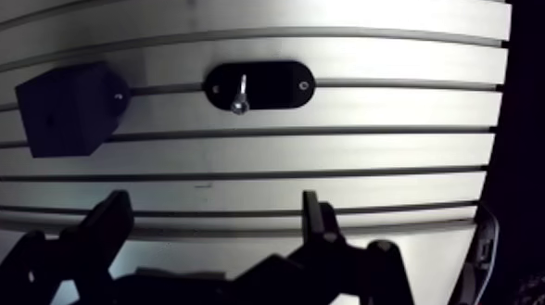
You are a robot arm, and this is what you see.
Input: Depth check: which is nearer the camera, point (275, 35) or point (234, 224)?
Output: Point (275, 35).
Input: What's farther from the viewpoint: point (151, 163) or point (434, 304)?
Output: Point (434, 304).
Input: How far away does point (50, 72) sit from the point where this was shot?
Output: 310 millimeters.
Input: Relative to the camera, is point (195, 266) farther off than point (68, 44)? Answer yes or no.
Output: Yes.
Input: need distance point (195, 266) to point (50, 72)
Output: 289 millimeters.
Input: How far does point (275, 35) sit from point (68, 44)?
Output: 220 millimeters.
